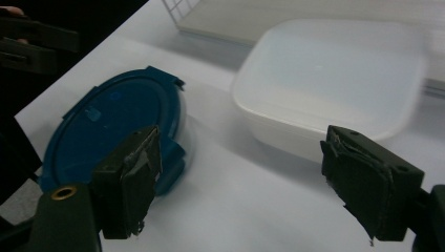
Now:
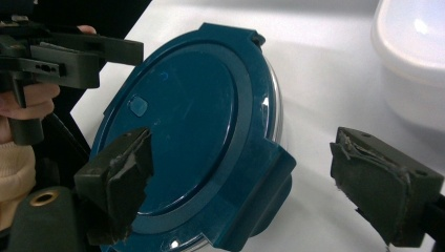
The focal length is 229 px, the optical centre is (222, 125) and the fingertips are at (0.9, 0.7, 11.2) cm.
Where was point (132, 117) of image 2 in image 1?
[87, 121]
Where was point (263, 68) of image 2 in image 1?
[178, 100]
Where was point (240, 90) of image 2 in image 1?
[162, 111]
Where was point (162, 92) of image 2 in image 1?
[112, 107]
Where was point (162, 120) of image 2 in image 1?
[110, 125]
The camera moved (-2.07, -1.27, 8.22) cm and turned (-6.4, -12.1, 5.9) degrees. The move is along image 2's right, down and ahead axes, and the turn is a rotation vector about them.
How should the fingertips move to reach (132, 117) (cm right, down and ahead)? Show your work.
Same point in image 1: (87, 121)
Lens distortion: small, but the point shifts too little to triangulate reliably
Estimated depth ~ 16.2 cm
Right of the camera = (x - centre x) * depth / focal length = (132 - 222) * 16.2 / 229 = -6.4 cm
Down from the camera = (y - centre y) * depth / focal length = (117 - 125) * 16.2 / 229 = -0.6 cm
Offset = (right, down, depth) - fingertips = (-6.4, -0.6, 16.2) - (0.9, 0.7, 11.2) = (-7.3, -1.3, 5.0) cm
Between the fingers? no
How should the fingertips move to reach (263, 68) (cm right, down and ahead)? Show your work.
Same point in image 1: (178, 100)
Lens distortion: small
Corrected for the turn = (178, 100) rotated by (6.4, 12.1, -5.9) degrees = (223, 77)
Disparity in x = 223 - 263 = -40 px
Pixels from centre = 223 - 222 = 1 px
Depth = (focal length * move right - pixels from centre * move ahead) / disparity = (229 * (-2.07) - 1 * 8.22) / (-40) = (-474.03 - 8.22) / (-40) = -482.25 / (-40) = 12.1 cm
Right of the camera = (x - centre x) * depth / focal length = (263 - 222) * 12.1 / 229 = 2.2 cm
Down from the camera = (y - centre y) * depth / focal length = (68 - 125) * 12.1 / 229 = -3.0 cm
Offset = (right, down, depth) - fingertips = (2.2, -3.0, 12.1) - (0.9, 0.7, 11.2) = (1.3, -3.7, 0.9) cm
Between the fingers? no
